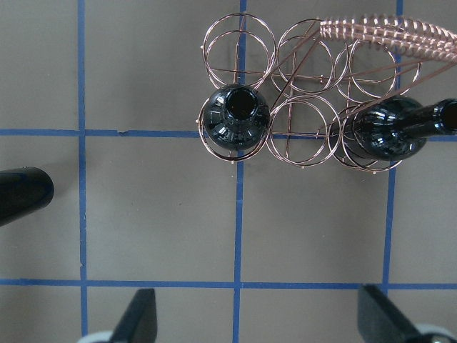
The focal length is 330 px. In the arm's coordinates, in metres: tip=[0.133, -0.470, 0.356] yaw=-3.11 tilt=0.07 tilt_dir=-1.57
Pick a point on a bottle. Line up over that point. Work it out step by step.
Bottle: pixel (235, 111)
Going straight down, the gripper lands at: (238, 202)
Error right in the image ≈ -0.007 m
Error up in the image ≈ 0.102 m
Image right, in the arm's axes = (cos(yaw), sin(yaw)) = (cos(-3.11), sin(-3.11)) = (-1.000, -0.032)
Image up, in the arm's axes = (-sin(yaw), cos(yaw)) = (0.032, -1.000)
Move = error right × image right + error up × image up = -0.007 × (-1.000, -0.032) + 0.102 × (0.032, -1.000) = (0.010, -0.102) m
Target = tip + move = (0.133, -0.470) + (0.010, -0.102) = (0.143, -0.572) m
Length of the move = √(0.010² + (-0.102)²) = 0.102 m
Lined up before the move (within 0.02 m)? 0.102 ≥ 0.02, so no
